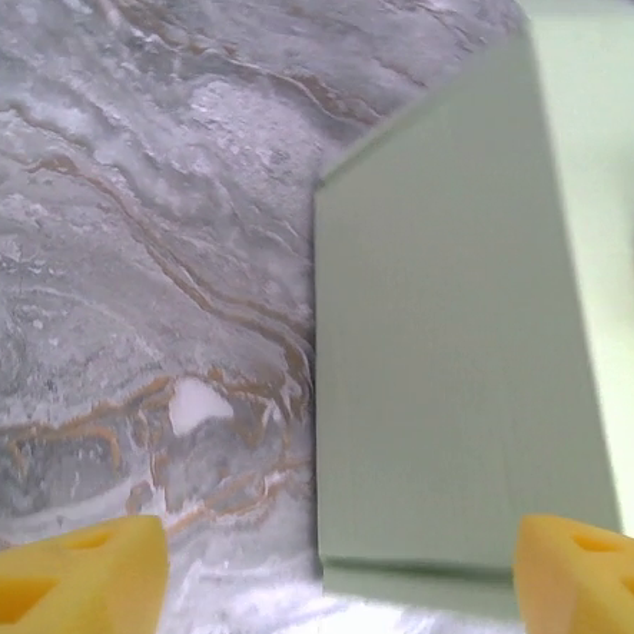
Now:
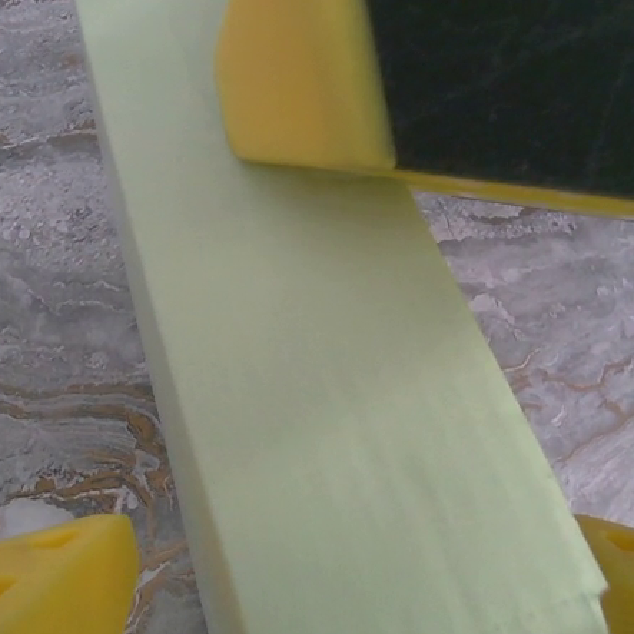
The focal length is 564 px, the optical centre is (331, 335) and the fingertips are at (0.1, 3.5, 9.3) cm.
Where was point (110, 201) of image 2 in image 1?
[305, 156]
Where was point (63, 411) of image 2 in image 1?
[239, 319]
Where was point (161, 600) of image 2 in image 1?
[282, 498]
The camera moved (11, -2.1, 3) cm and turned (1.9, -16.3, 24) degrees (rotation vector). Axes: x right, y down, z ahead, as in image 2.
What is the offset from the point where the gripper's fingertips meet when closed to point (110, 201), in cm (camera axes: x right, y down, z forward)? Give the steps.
Same point in image 1: (305, 156)
Lens distortion: small
Corrected for the turn = (305, 156) rotated by (-1.9, 16.3, -24) degrees = (395, 167)
Shift in x = 395 − 110 = 285 px
Pixels from centre = 395 − 331 = 64 px
Depth = (focal length × move right − pixels from centre × move ahead) ÷ shift = (564 × 11 − 64 × 3) ÷ 285 = (6204 − 192) ÷ 285 = 6012 ÷ 285 = 21.1 cm
Right of the camera = (x − centre x) × depth ÷ focal length = (110 − 331) × 21.1 ÷ 564 = -8.3 cm
Down from the camera = (y − centre y) × depth ÷ focal length = (201 − 335) × 21.1 ÷ 564 = -5.0 cm
From the fingertips = (right, down, depth) − fingertips = (-8.3, -5.0, 21.1) − (0.1, 3.5, 9.3) = (-8.4, -8.5, 11.8) cm
If I closed now, would that point be between the fingertips? no
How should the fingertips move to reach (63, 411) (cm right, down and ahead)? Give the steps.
Same point in image 1: (239, 319)
Lens distortion: small
Corrected for the turn = (239, 319) rotated by (-1.9, 16.3, -24) degrees = (401, 343)
Shift in x = 401 − 63 = 338 px
Pixels from centre = 401 − 331 = 70 px
Depth = (focal length × move right − pixels from centre × move ahead) ÷ shift = (564 × 11 − 70 × 3) ÷ 338 = (6204 − 210) ÷ 338 = 5994 ÷ 338 = 17.7 cm
Right of the camera = (x − centre x) × depth ÷ focal length = (63 − 331) × 17.7 ÷ 564 = -8.4 cm
Down from the camera = (y − centre y) × depth ÷ focal length = (411 − 335) × 17.7 ÷ 564 = 2.4 cm
From the fingertips = (right, down, depth) − fingertips = (-8.4, 2.4, 17.7) − (0.1, 3.5, 9.3) = (-8.5, -1.1, 8.4) cm
If I closed now, would that point be between the fingertips? no
